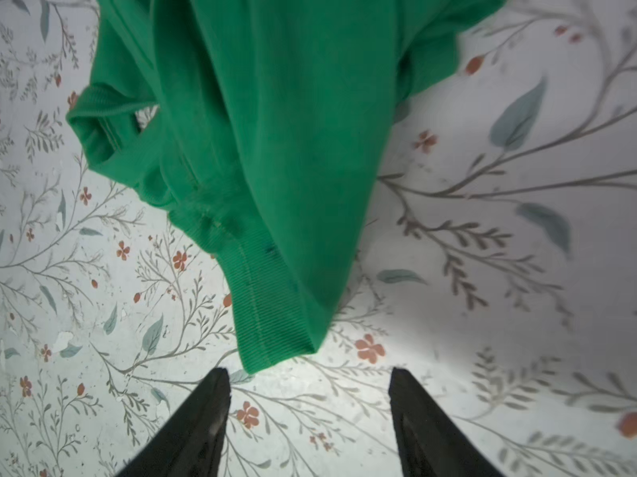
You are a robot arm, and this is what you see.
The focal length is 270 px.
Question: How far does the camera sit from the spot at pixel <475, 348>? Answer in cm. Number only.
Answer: 12.7

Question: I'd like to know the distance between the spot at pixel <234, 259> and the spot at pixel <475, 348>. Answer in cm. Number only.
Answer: 13.1

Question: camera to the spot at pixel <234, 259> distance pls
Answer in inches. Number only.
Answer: 6.2

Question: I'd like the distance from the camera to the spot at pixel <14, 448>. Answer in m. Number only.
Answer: 0.252

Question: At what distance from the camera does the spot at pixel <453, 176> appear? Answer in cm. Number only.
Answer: 12.9

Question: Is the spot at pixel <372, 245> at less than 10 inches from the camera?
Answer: Yep

